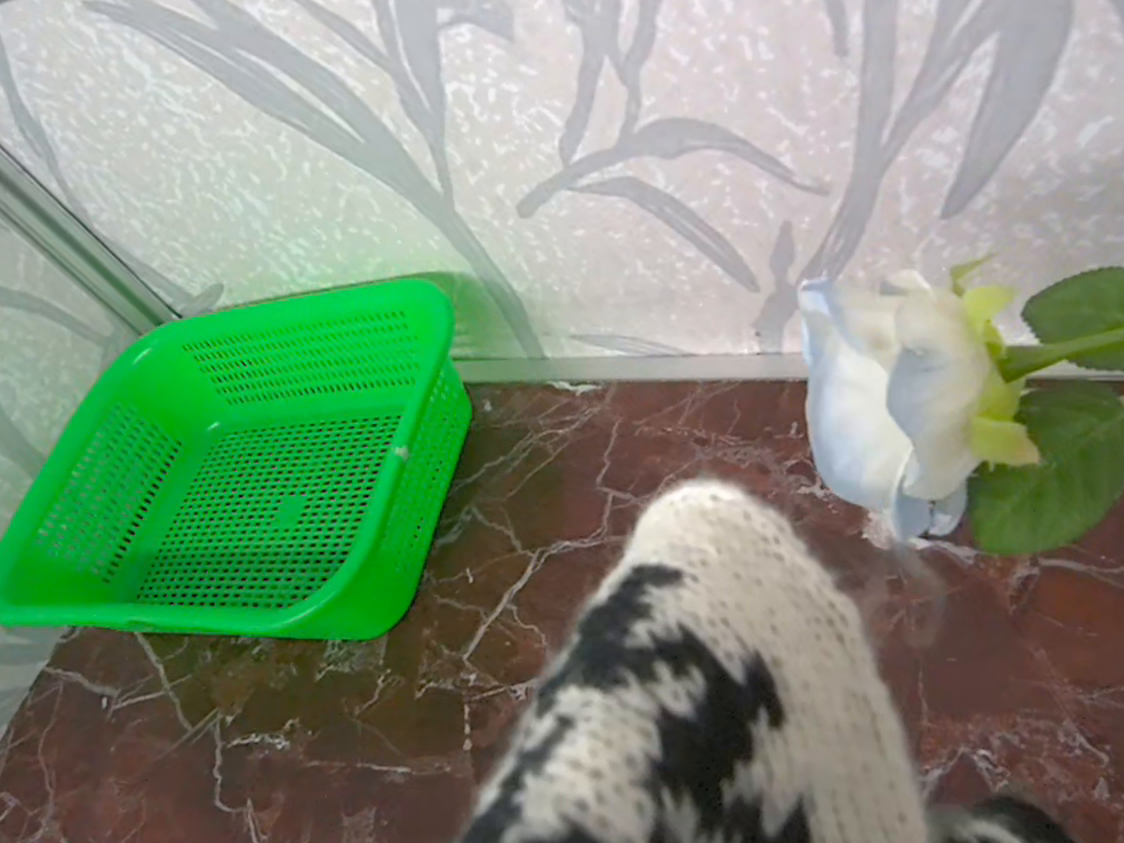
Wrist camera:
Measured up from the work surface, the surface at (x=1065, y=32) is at 7.4 in.
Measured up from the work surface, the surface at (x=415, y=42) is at 10.0 in.
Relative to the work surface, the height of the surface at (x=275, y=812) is 0.0 in.
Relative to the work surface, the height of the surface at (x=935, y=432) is 10.9 in.
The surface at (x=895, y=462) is 10.8 in above the work surface.
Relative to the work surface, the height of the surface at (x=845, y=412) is 11.2 in.
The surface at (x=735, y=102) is 7.1 in above the work surface.
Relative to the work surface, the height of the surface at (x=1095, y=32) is 7.3 in.
